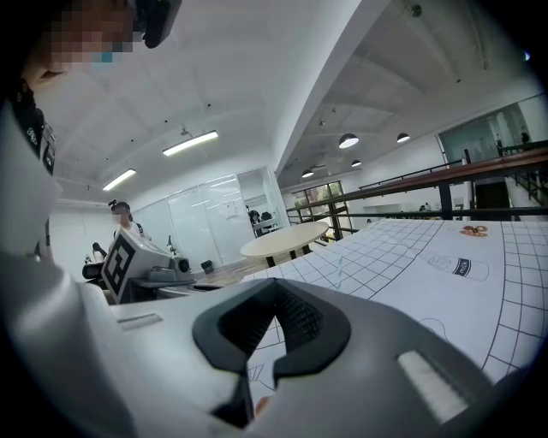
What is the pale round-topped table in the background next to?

A dark railing

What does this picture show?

A fisheye view past a gripper's dark jaws shows a white tabletop with a grid pattern in a bright indoor space, with people, a round table and a railing around it.

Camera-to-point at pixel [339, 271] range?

Around 43 centimetres

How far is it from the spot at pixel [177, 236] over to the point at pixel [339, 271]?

Around 410 centimetres

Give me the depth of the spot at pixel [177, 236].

Around 316 centimetres

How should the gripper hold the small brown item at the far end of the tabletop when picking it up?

Gently, by its outer edges

